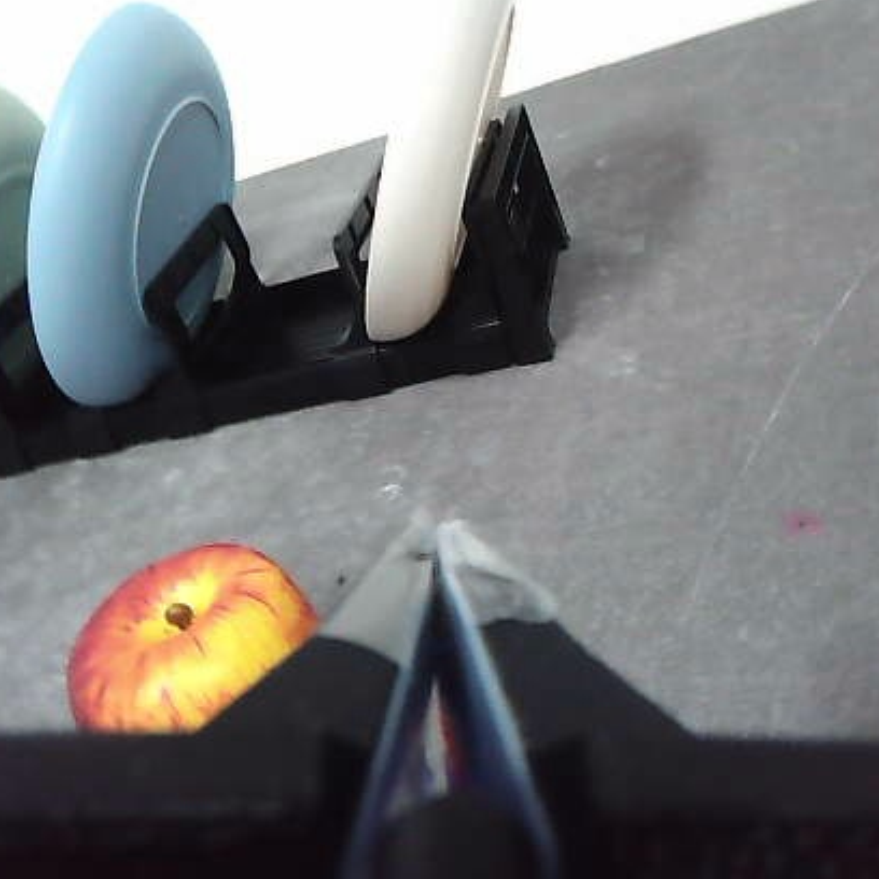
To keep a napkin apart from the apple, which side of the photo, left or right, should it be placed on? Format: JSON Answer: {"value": "right"}
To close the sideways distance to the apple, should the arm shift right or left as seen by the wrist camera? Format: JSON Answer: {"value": "left"}
